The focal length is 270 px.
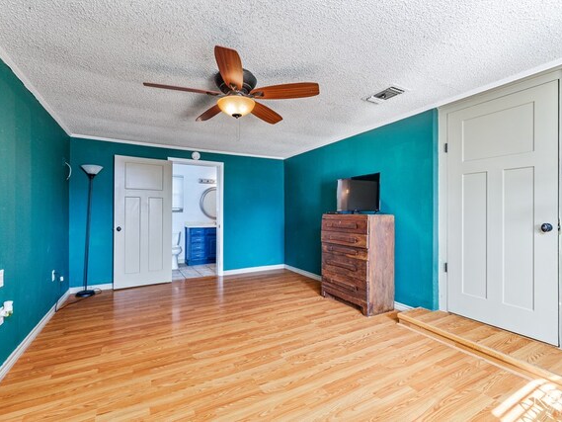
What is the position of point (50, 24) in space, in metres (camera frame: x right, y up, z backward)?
(-1.38, 1.12, -1.64)

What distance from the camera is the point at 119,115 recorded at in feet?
10.5

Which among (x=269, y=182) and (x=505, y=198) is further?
(x=269, y=182)

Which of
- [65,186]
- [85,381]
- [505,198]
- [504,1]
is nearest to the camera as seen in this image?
[504,1]

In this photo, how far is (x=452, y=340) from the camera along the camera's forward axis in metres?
2.39

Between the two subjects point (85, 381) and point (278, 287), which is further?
point (278, 287)

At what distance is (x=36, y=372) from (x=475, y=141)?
4.19m

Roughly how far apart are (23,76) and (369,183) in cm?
352

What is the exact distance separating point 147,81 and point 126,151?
239 cm

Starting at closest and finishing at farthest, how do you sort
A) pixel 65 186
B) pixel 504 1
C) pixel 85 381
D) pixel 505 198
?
pixel 504 1, pixel 85 381, pixel 505 198, pixel 65 186

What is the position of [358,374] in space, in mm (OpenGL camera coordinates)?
(556, -1178, -1964)

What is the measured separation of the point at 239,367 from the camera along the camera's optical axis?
2.06 m

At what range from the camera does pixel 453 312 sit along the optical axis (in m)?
2.87

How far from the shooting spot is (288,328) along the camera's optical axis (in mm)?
2757

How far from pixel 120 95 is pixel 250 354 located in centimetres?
269

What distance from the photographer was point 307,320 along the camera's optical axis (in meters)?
2.96

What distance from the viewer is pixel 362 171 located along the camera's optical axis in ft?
12.6

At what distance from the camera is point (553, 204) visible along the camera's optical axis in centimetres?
215

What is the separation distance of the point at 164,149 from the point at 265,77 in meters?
2.99

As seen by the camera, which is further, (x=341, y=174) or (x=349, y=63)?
(x=341, y=174)

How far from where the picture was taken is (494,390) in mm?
1757

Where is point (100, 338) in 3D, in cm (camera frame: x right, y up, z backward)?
(-168, -118, -254)

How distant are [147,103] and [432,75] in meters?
2.73
